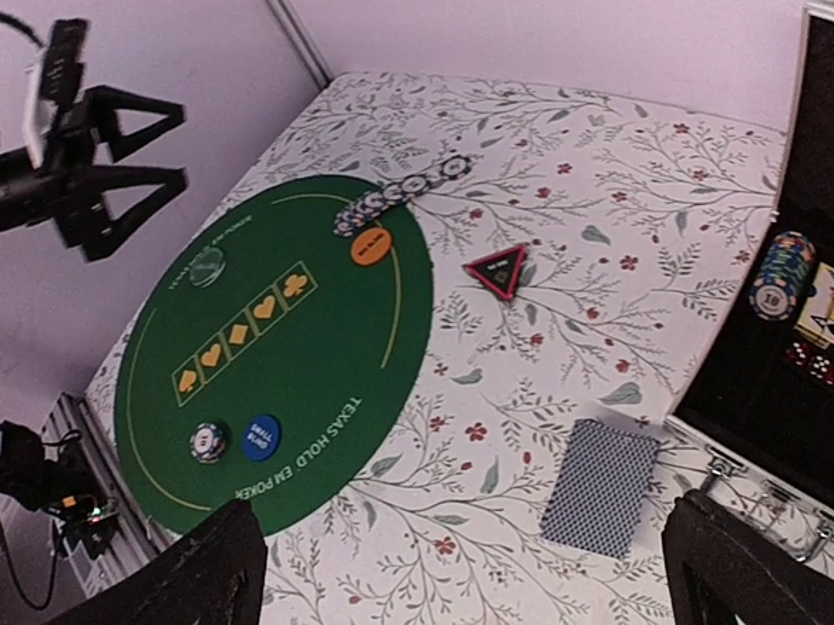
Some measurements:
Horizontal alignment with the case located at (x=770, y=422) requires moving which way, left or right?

right

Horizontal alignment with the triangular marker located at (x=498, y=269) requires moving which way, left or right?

right

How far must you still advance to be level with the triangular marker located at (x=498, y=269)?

~350 millimetres

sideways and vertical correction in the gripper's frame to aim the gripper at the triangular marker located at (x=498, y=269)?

right by 38 millimetres, down by 96 millimetres

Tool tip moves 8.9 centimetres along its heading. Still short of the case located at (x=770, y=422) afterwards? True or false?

true

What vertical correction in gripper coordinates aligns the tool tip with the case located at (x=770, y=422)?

down by 130 millimetres

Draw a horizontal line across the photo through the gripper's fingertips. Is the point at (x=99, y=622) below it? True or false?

true

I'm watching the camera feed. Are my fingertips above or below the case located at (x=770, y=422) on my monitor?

below

